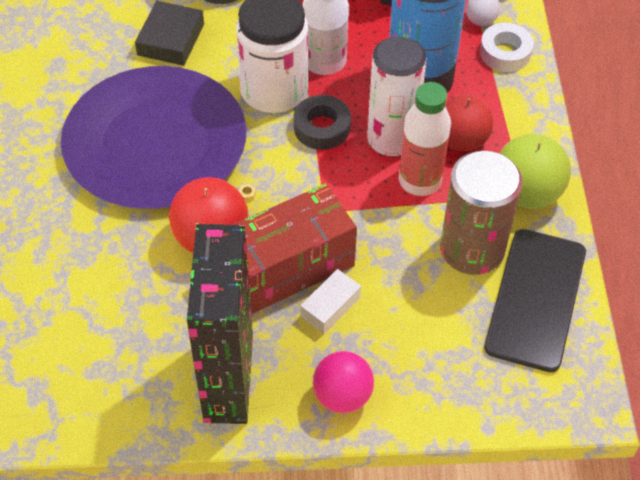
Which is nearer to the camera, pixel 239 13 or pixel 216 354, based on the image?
pixel 216 354

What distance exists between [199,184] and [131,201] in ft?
0.315

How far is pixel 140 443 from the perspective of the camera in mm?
1065

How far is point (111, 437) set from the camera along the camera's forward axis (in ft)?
3.504

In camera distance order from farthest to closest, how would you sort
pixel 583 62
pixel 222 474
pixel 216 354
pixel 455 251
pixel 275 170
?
1. pixel 583 62
2. pixel 222 474
3. pixel 275 170
4. pixel 455 251
5. pixel 216 354

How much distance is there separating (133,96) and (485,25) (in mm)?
411

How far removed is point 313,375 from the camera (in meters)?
1.069

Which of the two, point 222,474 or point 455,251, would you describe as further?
point 222,474

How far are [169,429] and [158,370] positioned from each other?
63 mm

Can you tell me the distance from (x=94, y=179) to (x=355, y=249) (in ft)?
0.941

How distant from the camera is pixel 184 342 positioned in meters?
1.125

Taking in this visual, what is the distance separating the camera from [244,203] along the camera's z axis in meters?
1.155

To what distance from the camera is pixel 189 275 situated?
116.8 cm

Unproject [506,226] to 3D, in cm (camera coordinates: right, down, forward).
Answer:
(17.7, -1.3, 111.2)

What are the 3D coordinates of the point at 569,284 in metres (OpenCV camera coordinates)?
(0.246, 0.044, 1.156)

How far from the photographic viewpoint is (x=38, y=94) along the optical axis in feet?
4.272

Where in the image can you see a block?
[330,301]

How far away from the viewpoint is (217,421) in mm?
1073
